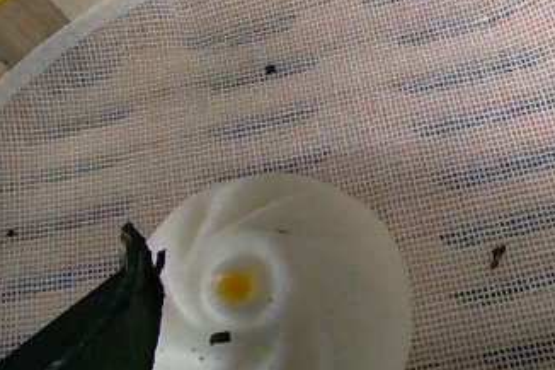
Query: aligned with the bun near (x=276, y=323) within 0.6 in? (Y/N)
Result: N
